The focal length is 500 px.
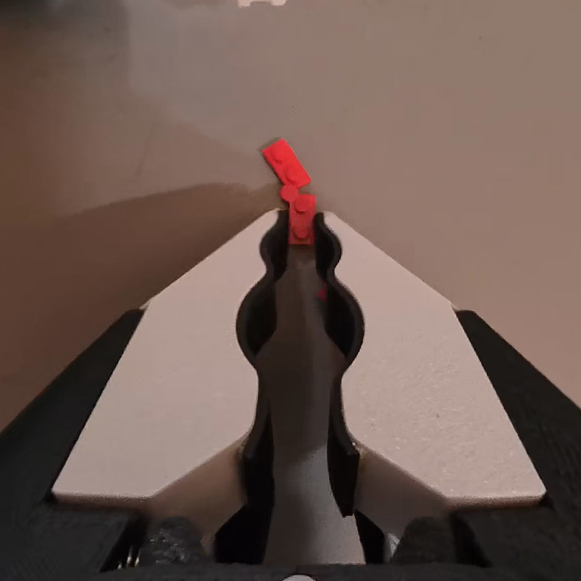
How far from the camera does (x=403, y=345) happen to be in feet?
0.290

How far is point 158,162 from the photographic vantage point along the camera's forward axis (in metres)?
0.157

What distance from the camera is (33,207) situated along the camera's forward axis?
155 millimetres

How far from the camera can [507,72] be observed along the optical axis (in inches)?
6.29

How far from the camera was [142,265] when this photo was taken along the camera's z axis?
0.504 feet

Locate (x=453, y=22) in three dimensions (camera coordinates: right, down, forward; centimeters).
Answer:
(5.5, -9.1, 16.1)

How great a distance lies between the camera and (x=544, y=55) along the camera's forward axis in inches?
6.31

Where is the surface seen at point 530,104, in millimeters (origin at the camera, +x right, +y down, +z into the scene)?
(79, -62, 159)

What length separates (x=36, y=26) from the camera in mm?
160

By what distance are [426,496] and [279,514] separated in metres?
0.091

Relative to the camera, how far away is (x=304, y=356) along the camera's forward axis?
0.151m

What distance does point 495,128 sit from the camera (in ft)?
0.519

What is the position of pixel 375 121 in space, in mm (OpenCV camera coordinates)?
(28, -55, 158)
